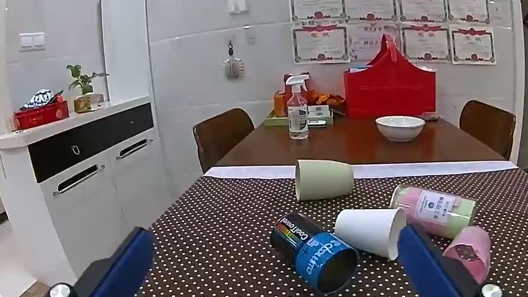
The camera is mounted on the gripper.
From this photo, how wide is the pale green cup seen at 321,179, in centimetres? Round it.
approx. 7 centimetres

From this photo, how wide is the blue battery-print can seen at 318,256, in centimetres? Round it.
approx. 6 centimetres

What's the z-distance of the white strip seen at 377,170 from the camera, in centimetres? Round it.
approx. 68 centimetres

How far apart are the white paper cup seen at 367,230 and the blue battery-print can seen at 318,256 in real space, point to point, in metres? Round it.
approx. 0.09 metres

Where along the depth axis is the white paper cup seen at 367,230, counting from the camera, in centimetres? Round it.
approx. 37 centimetres

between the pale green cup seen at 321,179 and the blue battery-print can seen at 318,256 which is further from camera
the pale green cup

